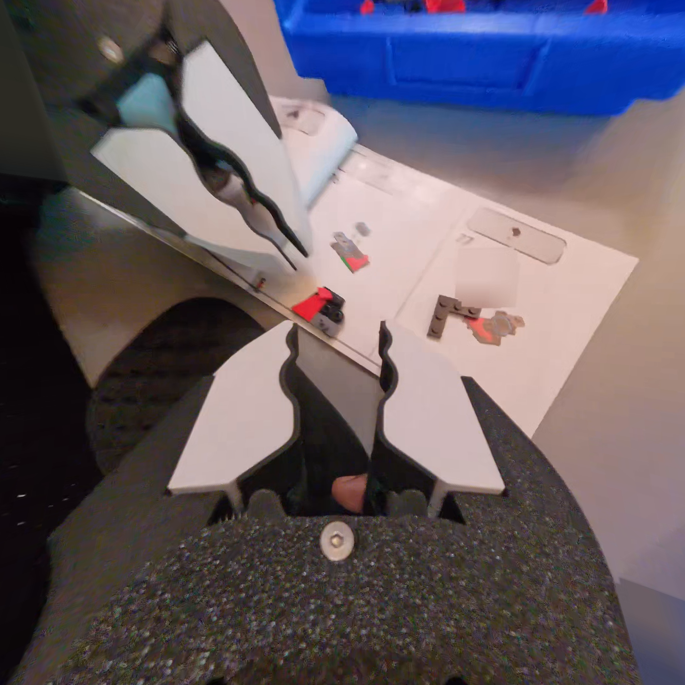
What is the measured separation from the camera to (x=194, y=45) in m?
0.114

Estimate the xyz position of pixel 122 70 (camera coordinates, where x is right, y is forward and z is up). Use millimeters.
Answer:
(-82, 107, 101)

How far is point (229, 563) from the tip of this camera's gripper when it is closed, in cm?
10.8

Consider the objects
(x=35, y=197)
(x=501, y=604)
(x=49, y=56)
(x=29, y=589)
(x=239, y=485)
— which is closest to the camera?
(x=501, y=604)

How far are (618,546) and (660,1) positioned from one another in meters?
0.290

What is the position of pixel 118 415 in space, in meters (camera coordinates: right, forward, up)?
(-0.134, 0.172, -0.044)

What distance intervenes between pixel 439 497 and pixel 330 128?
0.211m

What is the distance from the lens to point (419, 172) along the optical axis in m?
0.188

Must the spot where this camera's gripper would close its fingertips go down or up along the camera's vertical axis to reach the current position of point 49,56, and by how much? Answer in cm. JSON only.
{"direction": "up", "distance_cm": 8.6}

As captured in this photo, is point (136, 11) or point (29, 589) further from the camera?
point (29, 589)

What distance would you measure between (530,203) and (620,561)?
0.186 metres

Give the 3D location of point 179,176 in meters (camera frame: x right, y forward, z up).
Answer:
(-0.070, 0.122, 0.071)

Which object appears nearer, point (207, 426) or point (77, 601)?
point (77, 601)

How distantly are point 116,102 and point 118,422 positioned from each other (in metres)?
0.161

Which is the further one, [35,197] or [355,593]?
[35,197]

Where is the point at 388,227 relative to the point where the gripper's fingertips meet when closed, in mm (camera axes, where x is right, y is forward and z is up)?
(31, 40, 64)

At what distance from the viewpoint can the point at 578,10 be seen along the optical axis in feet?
0.606

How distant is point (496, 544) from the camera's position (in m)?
0.049

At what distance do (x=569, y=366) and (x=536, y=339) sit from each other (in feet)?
0.067

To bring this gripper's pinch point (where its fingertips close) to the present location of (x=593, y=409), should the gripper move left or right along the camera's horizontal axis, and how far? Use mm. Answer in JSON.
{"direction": "right", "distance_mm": 127}

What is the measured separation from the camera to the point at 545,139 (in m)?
0.177

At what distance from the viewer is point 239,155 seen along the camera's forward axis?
0.130m

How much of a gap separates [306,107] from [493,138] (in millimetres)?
124

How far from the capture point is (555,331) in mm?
154

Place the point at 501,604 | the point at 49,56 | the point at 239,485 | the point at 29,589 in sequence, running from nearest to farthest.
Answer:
1. the point at 501,604
2. the point at 239,485
3. the point at 49,56
4. the point at 29,589

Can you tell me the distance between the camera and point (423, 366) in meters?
0.096

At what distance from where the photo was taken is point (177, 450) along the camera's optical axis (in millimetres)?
69
